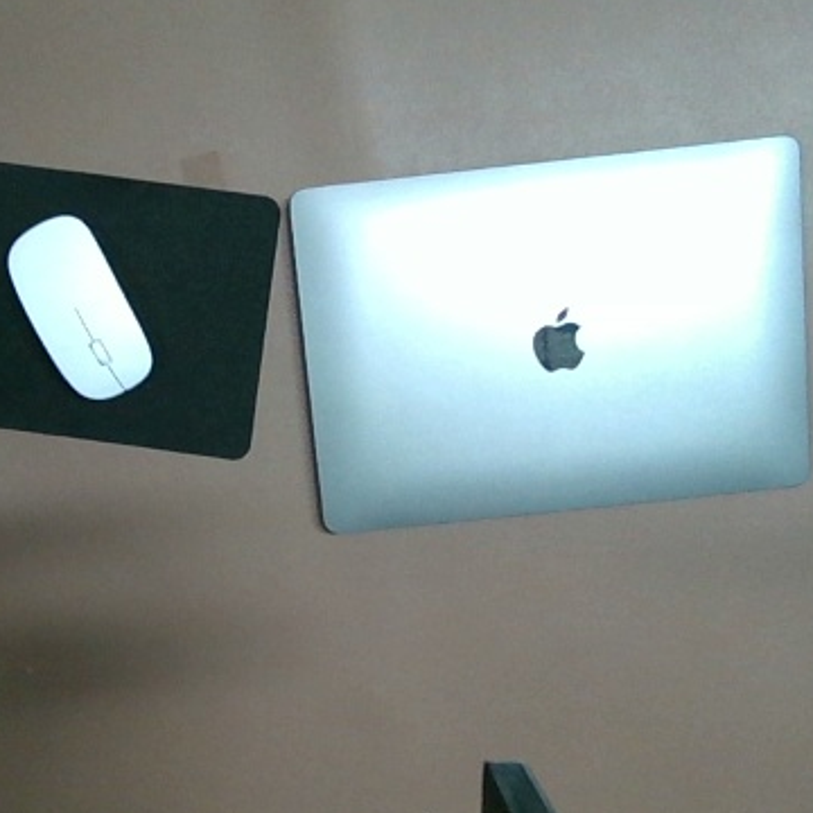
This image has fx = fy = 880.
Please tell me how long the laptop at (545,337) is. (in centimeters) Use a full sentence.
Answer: The longest side of the laptop at (545,337) is approximately 30.4 centimeters.
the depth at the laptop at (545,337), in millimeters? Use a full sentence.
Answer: From the lens, the laptop at (545,337) is about 532 millimeters away.
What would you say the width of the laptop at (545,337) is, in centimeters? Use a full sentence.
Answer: The span of the laptop at (545,337) from edge to edge is 20.9 centimeters.
